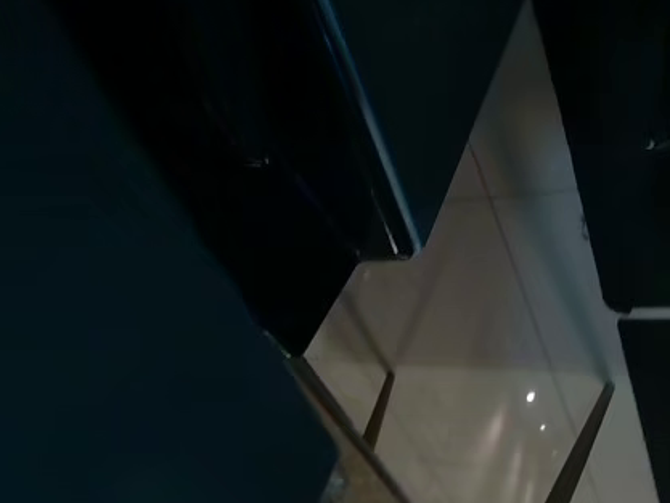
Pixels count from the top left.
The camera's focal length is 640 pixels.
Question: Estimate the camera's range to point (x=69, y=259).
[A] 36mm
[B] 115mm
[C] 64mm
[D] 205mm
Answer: [B]

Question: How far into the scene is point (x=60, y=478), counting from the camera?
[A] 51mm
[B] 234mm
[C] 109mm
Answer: [C]

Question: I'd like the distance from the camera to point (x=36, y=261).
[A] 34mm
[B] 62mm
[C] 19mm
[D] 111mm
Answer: [D]

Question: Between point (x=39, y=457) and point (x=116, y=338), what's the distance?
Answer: 23mm.

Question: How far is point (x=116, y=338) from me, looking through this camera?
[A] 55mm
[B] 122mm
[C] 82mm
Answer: [B]

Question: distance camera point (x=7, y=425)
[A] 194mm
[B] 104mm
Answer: [B]

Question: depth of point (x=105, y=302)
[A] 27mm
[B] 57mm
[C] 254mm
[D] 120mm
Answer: [D]

